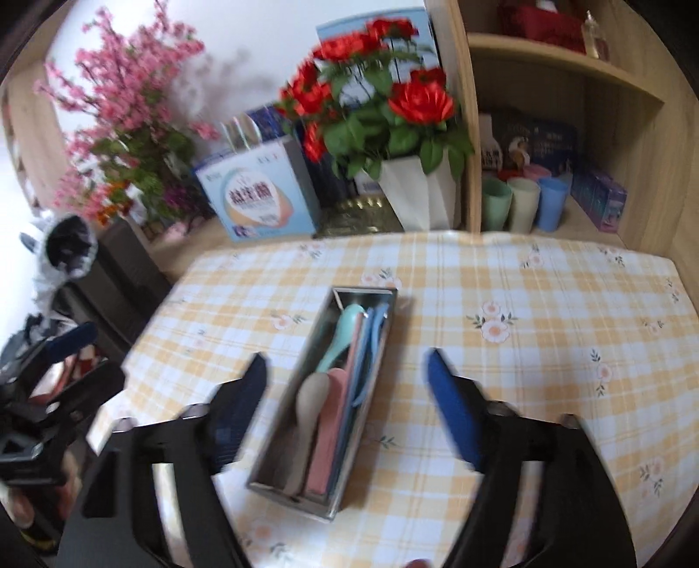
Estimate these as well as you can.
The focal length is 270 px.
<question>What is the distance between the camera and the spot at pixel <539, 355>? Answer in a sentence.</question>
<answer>It's roughly 0.265m from the lens.</answer>
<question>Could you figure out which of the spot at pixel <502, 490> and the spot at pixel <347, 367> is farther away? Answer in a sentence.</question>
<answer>The spot at pixel <347, 367>, it's more distant.</answer>
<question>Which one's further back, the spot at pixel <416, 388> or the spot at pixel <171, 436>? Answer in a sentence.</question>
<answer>It would be the spot at pixel <416, 388>.</answer>
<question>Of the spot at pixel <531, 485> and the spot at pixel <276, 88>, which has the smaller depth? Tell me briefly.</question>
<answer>The spot at pixel <531, 485>.</answer>
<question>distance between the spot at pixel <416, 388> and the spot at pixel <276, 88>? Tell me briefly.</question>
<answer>0.848m or so.</answer>
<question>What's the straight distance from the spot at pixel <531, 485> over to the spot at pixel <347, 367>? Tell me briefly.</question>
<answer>Just about 0.251m.</answer>
